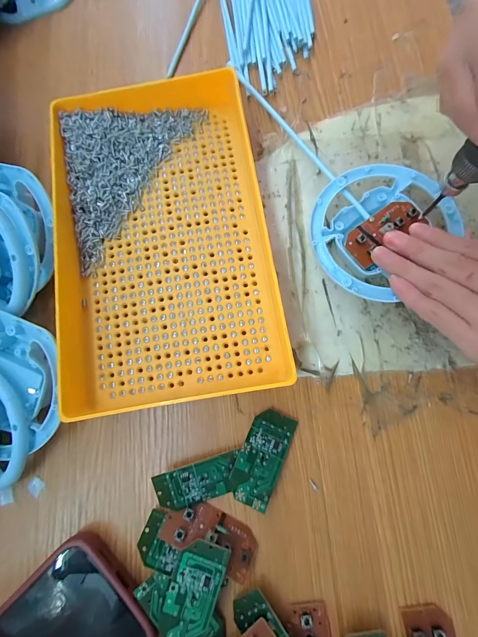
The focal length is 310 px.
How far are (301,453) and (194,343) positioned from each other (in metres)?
0.107

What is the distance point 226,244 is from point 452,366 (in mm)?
185

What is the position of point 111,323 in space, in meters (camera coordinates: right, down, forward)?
(-0.095, 0.004, 0.227)

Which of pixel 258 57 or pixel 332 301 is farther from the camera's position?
pixel 258 57

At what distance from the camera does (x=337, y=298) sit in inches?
9.14

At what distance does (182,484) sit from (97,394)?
8.5 centimetres

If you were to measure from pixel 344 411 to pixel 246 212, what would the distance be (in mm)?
166

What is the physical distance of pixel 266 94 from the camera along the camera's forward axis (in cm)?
27.0

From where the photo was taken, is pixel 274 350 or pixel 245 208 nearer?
pixel 274 350

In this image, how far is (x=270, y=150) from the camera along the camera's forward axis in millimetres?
262

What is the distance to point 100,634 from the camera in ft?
0.733

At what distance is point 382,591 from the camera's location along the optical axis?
19.0 cm

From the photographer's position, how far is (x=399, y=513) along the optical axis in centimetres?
19.8

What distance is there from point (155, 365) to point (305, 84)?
11.00 inches

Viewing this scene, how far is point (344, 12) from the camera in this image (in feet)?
0.966

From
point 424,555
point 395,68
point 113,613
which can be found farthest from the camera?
point 395,68

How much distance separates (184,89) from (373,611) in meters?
0.386

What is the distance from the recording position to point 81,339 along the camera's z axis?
0.225 meters

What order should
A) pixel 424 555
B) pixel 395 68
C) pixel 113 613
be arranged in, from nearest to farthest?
pixel 424 555
pixel 113 613
pixel 395 68

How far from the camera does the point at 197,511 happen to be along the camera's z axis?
0.202 metres

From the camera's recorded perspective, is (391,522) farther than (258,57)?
No

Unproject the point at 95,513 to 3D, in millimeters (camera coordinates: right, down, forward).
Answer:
(-100, 135, 212)

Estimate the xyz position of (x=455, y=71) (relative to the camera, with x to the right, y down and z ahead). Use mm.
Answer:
(90, -103, 127)
